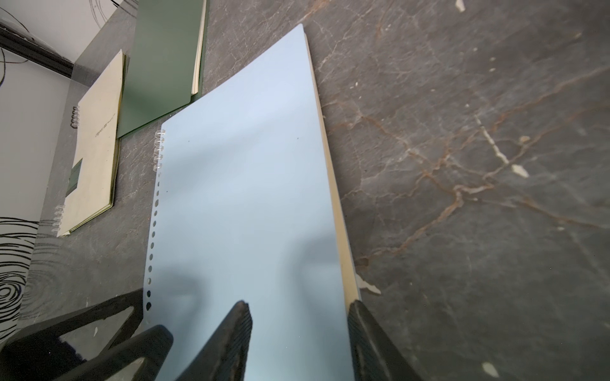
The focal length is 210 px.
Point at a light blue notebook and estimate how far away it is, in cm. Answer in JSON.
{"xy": [242, 238], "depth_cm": 15.2}
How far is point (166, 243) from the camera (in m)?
0.20
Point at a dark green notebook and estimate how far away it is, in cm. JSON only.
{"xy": [162, 80], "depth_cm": 27.9}
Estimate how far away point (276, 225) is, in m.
0.14
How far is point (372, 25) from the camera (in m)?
0.14
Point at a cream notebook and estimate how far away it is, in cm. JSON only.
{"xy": [90, 195], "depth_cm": 32.2}
